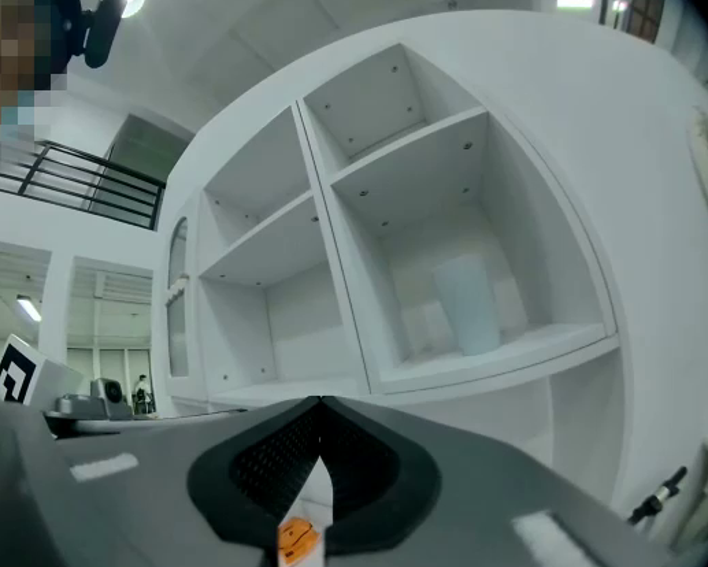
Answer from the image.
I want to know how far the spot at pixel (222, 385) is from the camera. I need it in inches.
16.1 inches
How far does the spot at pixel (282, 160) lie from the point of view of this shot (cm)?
55.7 centimeters
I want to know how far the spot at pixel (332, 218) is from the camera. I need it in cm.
29.5 centimeters
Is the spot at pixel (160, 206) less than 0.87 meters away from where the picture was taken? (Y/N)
N
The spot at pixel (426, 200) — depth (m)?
0.406 meters
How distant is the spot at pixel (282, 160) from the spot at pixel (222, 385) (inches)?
25.7 inches
